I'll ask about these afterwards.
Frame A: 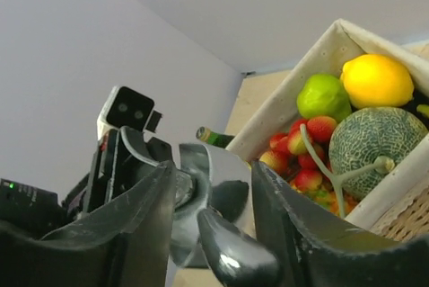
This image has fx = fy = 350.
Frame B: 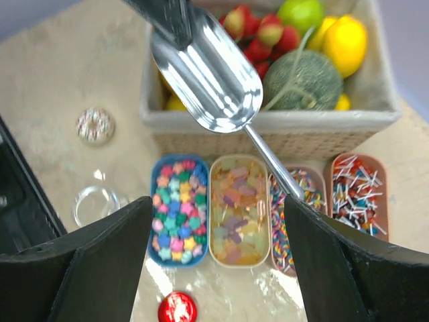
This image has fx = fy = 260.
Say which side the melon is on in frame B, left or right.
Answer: Right
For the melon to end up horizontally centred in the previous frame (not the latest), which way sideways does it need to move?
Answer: Left
